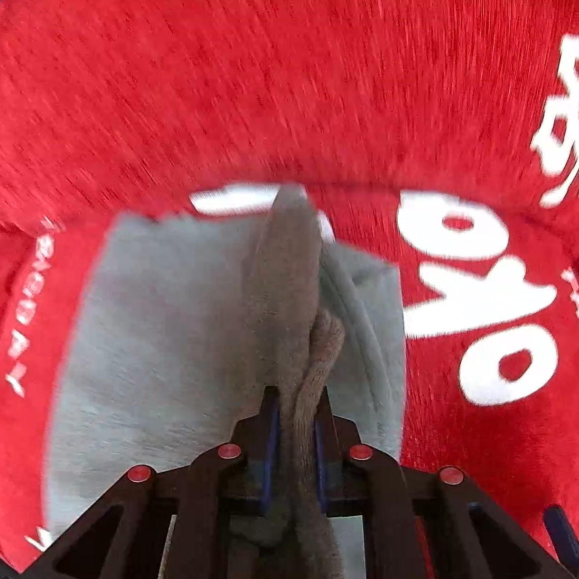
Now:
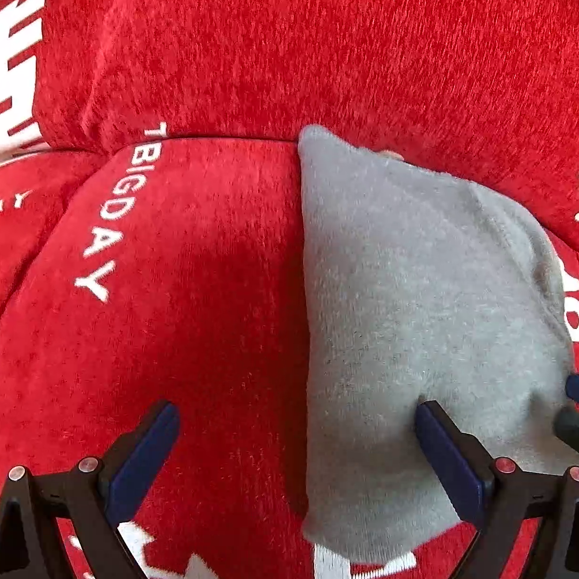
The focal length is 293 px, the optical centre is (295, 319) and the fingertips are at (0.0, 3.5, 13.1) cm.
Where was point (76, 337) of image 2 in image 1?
[12, 422]
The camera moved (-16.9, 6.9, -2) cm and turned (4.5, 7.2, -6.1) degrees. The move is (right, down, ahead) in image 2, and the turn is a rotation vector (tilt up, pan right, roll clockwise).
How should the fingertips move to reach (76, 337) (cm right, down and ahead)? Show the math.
In image 1: (12, 422)
Lens distortion: too large to triangulate
Depth by eye ≈ 14.6 cm
Right of the camera ≈ -13.8 cm
Down from the camera ≈ 1.2 cm
From the fingertips = (right, down, depth) - fingertips = (-13.8, 1.2, 14.6) - (0.0, 3.5, 13.1) = (-13.8, -2.3, 1.5) cm
Between the fingers? no
